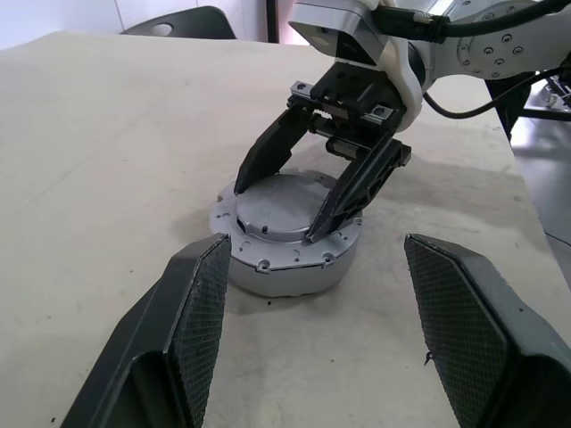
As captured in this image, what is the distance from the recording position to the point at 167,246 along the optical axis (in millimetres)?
250

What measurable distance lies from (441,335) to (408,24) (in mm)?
145

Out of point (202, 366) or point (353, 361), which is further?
point (353, 361)

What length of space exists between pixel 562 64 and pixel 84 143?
0.413m

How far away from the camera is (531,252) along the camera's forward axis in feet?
0.817

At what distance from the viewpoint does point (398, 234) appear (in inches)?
10.23

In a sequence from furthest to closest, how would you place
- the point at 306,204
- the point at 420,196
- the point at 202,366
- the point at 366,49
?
the point at 420,196, the point at 306,204, the point at 366,49, the point at 202,366

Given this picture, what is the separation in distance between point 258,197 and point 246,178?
15 mm

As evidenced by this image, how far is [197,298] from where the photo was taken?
0.233 ft

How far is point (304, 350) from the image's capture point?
0.192 metres

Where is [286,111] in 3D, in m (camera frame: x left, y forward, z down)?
(-0.002, 0.241, -0.072)

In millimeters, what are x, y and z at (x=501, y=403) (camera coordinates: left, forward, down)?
(-39, 62, 34)

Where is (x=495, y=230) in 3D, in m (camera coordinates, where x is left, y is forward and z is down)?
(-0.163, 0.265, 0.012)

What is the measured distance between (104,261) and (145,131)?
0.611 ft

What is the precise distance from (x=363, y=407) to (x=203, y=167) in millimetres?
235

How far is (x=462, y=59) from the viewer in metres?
0.239

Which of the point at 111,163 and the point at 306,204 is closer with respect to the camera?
the point at 306,204

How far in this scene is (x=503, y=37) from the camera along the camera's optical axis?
0.719ft

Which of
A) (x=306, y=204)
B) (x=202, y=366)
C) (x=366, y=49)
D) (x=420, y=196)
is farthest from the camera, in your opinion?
(x=420, y=196)

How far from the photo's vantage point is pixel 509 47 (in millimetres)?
224

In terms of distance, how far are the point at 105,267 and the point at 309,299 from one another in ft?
0.454

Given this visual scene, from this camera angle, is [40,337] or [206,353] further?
[40,337]

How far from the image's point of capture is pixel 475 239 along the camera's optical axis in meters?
0.258
